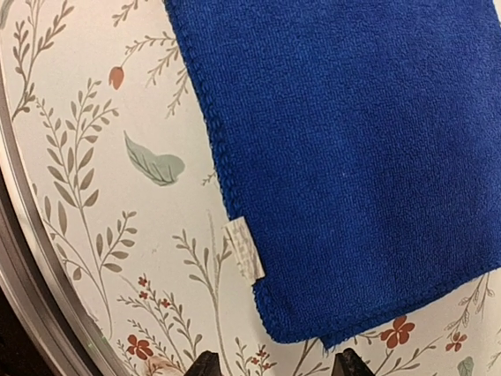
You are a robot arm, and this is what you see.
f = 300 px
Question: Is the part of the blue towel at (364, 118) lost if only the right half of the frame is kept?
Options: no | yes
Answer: no

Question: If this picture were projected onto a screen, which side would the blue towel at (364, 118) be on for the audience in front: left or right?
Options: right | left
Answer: right

